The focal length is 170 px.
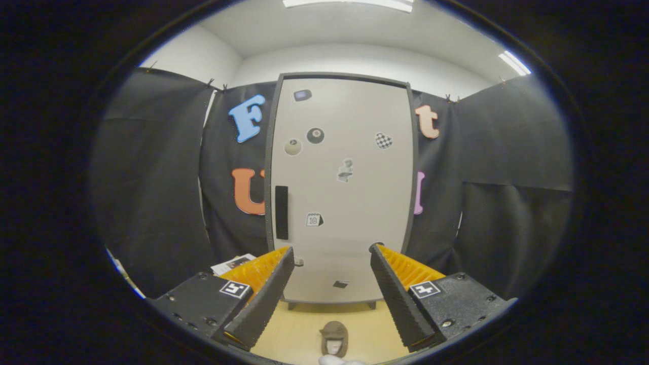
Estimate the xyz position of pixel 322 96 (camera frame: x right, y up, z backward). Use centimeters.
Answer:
(-2.0, 28.5, -38.2)

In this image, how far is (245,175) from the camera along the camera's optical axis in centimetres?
91.4

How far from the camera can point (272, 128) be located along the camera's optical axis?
38.6 centimetres

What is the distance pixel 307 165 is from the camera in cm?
39.5

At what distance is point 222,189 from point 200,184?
0.208 metres

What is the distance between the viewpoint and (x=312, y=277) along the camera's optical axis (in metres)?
0.437

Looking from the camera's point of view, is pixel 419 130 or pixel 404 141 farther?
pixel 419 130

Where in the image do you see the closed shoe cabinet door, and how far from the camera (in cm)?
[344, 187], 40.2 cm

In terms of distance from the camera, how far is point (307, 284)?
0.443 metres

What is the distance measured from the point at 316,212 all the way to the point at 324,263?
0.180m

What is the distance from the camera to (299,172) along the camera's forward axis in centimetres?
39.7

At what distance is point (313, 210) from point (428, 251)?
1123 mm

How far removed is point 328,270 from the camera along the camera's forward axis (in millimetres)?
433

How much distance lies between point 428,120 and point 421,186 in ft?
1.811

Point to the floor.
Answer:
(299, 330)

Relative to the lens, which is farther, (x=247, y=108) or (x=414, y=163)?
(x=247, y=108)

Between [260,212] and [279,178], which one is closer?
[279,178]

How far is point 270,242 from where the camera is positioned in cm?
41.4

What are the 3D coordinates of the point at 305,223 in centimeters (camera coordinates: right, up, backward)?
(-6.1, -9.9, -41.0)
